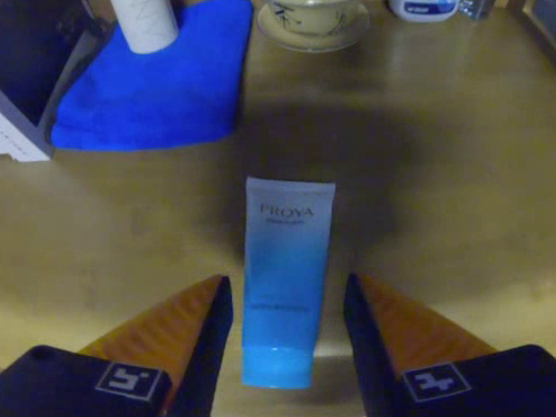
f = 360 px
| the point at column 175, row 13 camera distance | 25.7 centimetres |
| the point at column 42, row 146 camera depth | 21.2 centimetres |
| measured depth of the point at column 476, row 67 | 22.6 centimetres |
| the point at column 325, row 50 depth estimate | 23.2 centimetres |
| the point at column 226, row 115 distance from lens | 21.3 centimetres |
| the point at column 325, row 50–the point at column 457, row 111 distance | 10.8 centimetres |
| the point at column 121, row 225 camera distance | 19.7 centimetres |
